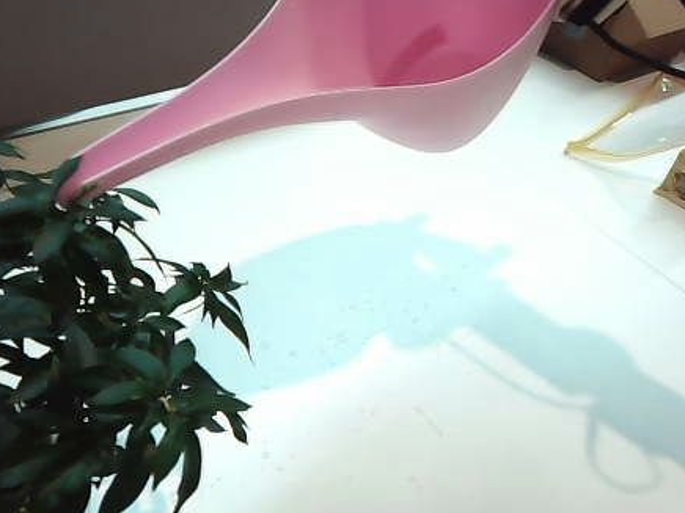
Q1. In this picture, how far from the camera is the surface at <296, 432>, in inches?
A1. approx. 21.4 inches

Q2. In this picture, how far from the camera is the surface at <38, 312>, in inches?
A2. approx. 8.7 inches

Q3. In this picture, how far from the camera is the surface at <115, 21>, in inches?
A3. approx. 29.2 inches

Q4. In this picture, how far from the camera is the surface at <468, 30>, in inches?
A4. approx. 15.9 inches

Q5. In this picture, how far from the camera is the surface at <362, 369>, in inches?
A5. approx. 23.6 inches

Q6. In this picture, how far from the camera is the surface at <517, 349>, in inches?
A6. approx. 25.4 inches

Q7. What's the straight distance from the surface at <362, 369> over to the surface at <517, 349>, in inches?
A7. approx. 5.8 inches

